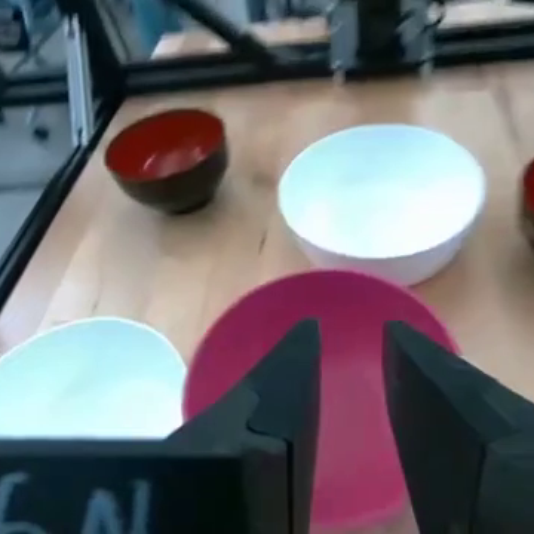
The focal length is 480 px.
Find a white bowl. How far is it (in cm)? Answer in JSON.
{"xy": [380, 193], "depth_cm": 45.0}
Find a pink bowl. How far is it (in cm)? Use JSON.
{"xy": [350, 301], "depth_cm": 31.0}
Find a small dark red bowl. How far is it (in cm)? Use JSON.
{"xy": [166, 155], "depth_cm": 48.0}
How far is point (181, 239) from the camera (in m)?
0.45
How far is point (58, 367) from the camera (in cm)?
32.7
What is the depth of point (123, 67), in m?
0.64
